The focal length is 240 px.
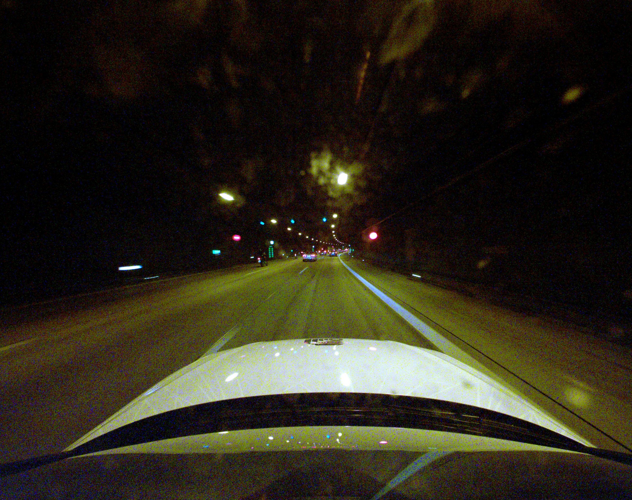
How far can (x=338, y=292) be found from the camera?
837 centimetres

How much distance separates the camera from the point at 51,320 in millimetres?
5229

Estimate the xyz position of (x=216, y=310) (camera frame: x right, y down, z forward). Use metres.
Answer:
(-2.64, 1.57, 6.03)

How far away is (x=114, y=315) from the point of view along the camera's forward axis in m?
5.65

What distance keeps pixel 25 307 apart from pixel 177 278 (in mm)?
6523

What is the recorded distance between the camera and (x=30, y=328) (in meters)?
4.73

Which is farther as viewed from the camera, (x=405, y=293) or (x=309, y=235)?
(x=309, y=235)

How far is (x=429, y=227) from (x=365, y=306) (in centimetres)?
808

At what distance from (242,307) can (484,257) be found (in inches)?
320

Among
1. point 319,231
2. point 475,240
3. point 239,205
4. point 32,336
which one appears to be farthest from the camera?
point 319,231

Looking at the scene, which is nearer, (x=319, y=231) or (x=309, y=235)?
(x=319, y=231)

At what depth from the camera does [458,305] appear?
252 inches

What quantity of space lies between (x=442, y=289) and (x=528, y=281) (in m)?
2.71

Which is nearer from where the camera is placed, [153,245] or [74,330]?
[74,330]

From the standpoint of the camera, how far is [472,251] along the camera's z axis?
8890mm

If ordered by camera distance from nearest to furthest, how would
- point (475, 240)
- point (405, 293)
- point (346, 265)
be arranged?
1. point (405, 293)
2. point (475, 240)
3. point (346, 265)

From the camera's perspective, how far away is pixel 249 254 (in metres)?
31.7

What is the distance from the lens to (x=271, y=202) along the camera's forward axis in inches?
792

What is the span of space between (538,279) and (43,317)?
40.1 ft

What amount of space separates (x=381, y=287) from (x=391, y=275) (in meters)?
4.78

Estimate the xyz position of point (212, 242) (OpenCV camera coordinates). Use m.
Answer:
(-10.01, -0.60, 21.81)

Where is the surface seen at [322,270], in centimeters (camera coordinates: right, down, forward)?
(19, 162, 1780)

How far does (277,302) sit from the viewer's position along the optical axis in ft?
22.5
